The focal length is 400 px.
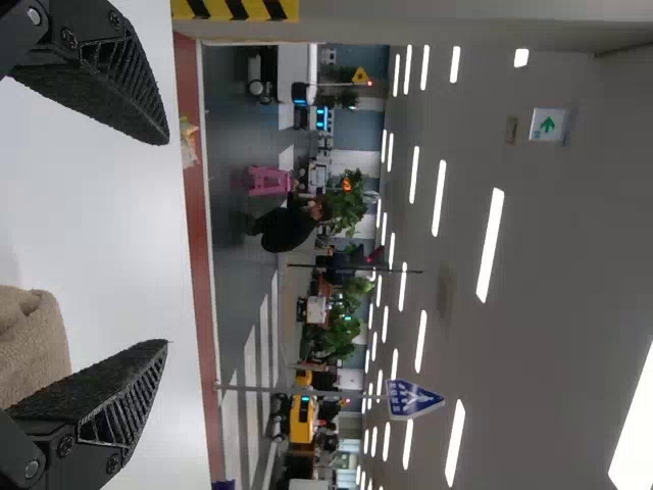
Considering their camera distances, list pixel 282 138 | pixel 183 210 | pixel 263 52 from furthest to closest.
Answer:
pixel 282 138, pixel 263 52, pixel 183 210

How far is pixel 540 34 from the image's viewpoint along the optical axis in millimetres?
2139

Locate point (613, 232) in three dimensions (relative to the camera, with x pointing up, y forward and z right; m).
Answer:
(0.054, 2.423, 1.758)

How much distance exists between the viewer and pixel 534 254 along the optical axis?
11.214 feet

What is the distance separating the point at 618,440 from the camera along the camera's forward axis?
2328 millimetres

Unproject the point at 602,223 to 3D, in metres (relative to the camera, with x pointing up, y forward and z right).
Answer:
(0.115, 2.534, 1.766)

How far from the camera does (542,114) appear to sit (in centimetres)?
288.4

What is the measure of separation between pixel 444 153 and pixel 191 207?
4.856 metres

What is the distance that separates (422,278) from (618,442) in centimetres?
545.5

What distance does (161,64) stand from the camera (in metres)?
0.505

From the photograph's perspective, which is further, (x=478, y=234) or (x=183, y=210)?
(x=478, y=234)

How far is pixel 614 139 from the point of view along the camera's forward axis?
7.997ft

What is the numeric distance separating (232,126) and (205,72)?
812 millimetres

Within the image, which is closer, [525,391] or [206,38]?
[206,38]

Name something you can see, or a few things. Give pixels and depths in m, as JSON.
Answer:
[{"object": "towel", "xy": [31, 342], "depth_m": 0.230}]

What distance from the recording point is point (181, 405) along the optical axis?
2.060ft

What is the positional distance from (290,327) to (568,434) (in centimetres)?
618.0

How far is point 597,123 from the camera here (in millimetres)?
2610
